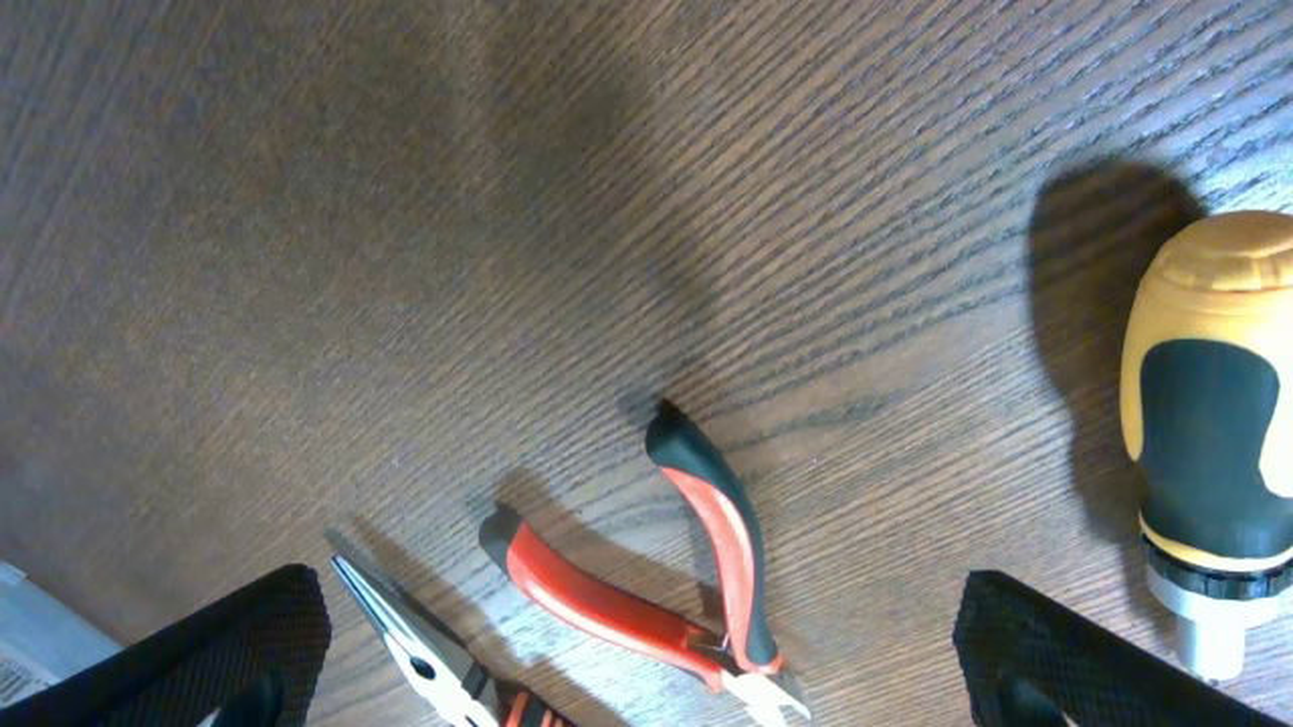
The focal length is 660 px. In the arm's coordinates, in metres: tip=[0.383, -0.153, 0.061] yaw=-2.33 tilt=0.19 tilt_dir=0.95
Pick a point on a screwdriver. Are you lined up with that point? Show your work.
Screwdriver: at (1209, 326)
Spot straight below the gripper: (697, 382)
Gap right in the image ≈ 0.084 m
Gap up in the image ≈ 0.033 m
Image right, in the arm's axes = (cos(yaw), sin(yaw)) = (cos(-2.33), sin(-2.33)) = (-0.688, -0.725)
Image up, in the arm's axes = (-sin(yaw), cos(yaw)) = (0.725, -0.688)
Move = gap right × image right + gap up × image up = 0.084 × (-0.688, -0.725) + 0.033 × (0.725, -0.688) = (-0.034, -0.084) m
Goal = tip + move = (0.383, -0.153) + (-0.034, -0.084) = (0.349, -0.237) m
Length of the move = √((-0.034)² + (-0.084)²) = 0.091 m
Lined up (within 0.02 m)? 0.091 ≥ 0.02, so no
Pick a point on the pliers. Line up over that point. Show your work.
Pliers: at (734, 663)
Spot straight below the gripper: (697, 382)
Gap right in the image ≈ 0.016 m
Gap up in the image ≈ -0.083 m
Image right, in the arm's axes = (cos(yaw), sin(yaw)) = (cos(-2.33), sin(-2.33)) = (-0.688, -0.725)
Image up, in the arm's axes = (-sin(yaw), cos(yaw)) = (0.725, -0.688)
Move = gap right × image right + gap up × image up = 0.016 × (-0.688, -0.725) + (-0.083) × (0.725, -0.688) = (-0.071, 0.046) m
Goal = tip + move = (0.383, -0.153) + (-0.071, 0.046) = (0.312, -0.107) m
Length of the move = √((-0.071)² + 0.046²) = 0.085 m
Lined up before moving (within 0.02 m)? 0.085 ≥ 0.02, so no
